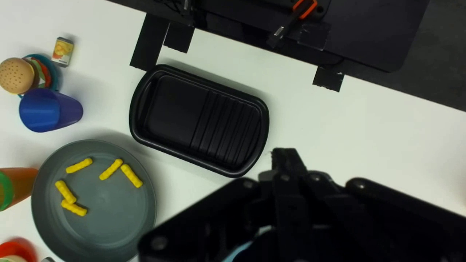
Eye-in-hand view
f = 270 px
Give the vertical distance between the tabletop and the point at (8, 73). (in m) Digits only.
0.06

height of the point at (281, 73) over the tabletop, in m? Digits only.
0.00

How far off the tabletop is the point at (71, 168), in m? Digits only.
0.02

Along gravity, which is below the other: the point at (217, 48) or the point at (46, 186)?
point at (217, 48)

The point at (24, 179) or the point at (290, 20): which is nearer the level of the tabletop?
point at (290, 20)

